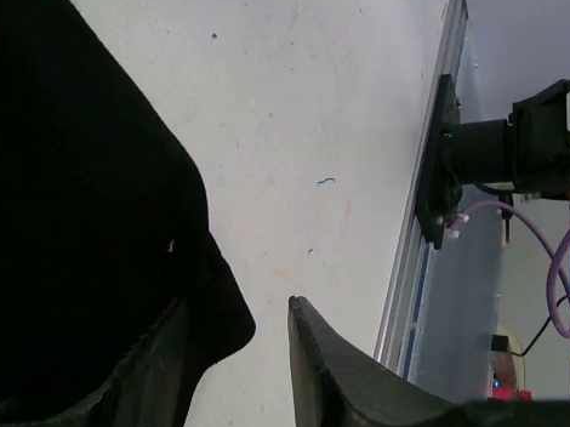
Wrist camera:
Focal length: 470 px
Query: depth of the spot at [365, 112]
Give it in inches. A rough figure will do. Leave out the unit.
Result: 13
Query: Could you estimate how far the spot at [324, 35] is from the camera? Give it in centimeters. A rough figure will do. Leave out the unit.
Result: 28
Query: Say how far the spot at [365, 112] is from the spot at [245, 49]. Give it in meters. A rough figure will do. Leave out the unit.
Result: 0.15
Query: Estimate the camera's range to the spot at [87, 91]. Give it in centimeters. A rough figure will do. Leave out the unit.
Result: 11
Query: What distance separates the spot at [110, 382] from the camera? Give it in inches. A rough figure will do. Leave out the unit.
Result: 3
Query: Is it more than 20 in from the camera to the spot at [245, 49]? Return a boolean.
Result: False
